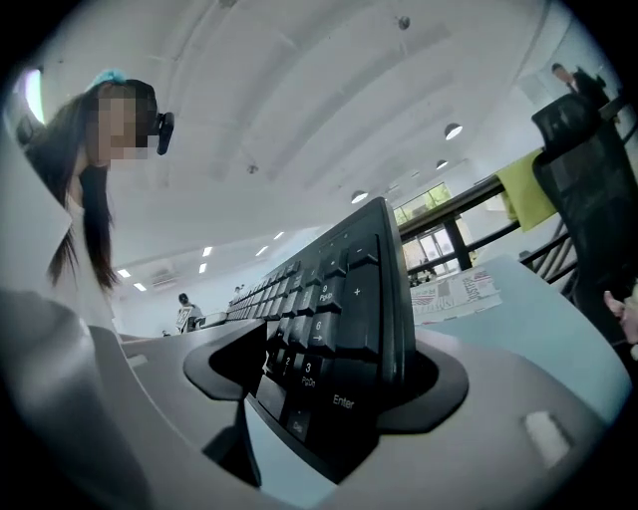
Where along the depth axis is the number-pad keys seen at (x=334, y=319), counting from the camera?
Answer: 8.5cm
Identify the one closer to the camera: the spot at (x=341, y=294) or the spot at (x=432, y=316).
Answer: the spot at (x=341, y=294)
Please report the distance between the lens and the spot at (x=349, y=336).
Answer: 7.1cm
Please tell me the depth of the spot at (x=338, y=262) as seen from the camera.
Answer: 10.3cm
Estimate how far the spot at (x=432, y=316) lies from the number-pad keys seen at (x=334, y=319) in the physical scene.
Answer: 39.7cm
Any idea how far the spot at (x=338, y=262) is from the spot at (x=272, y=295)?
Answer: 8.0cm
